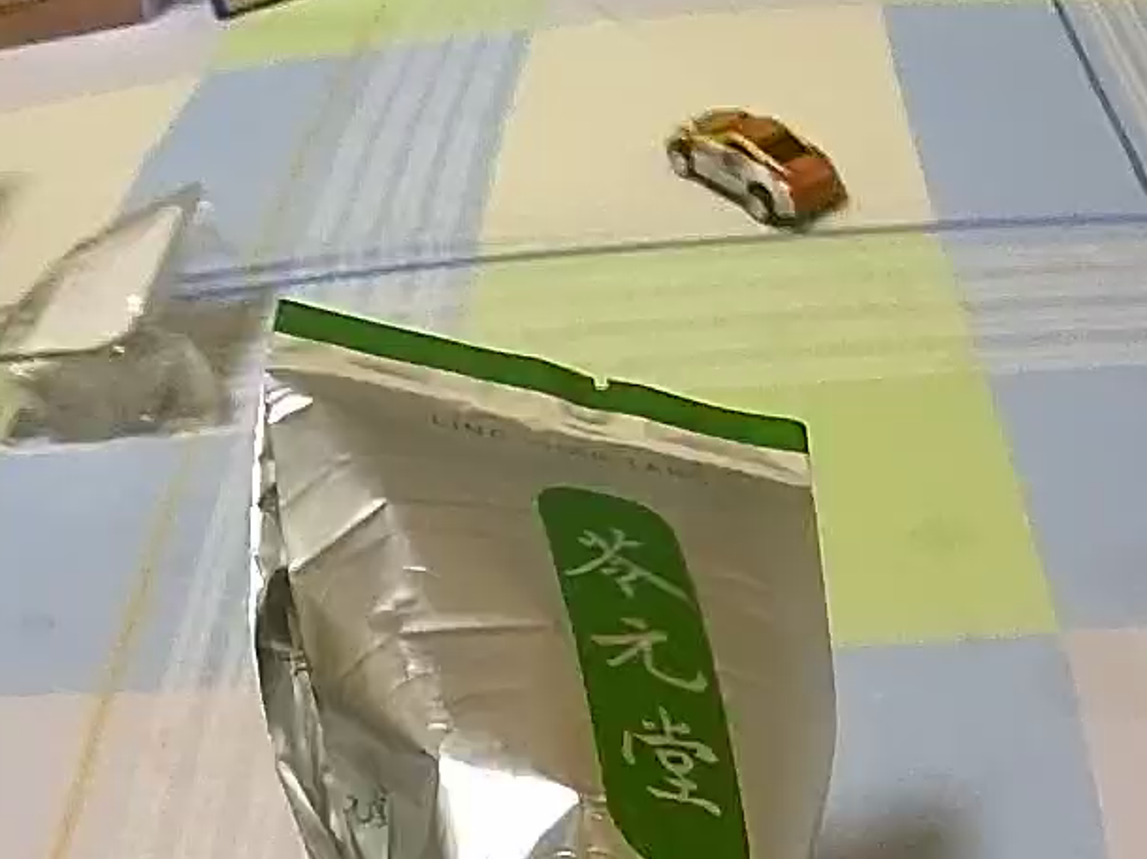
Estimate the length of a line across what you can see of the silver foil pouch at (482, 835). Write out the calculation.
Real size ≈ 5.0 cm
Endpoints: (304, 835), (812, 835)
Size in the image = 812 - 304 = 508 px
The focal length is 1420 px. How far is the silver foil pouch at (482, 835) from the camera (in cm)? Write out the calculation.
Depth = focal length * real size / size in the image = 1420 * 5.0 / 508 = 14.0 cm
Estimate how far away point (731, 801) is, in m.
0.133
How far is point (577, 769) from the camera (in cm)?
12.8
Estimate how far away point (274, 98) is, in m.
0.543
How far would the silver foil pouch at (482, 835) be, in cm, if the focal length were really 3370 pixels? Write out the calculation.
Depth = focal length * real size / size in the image = 3370 * 5.0 / 508 = 33.2 cm
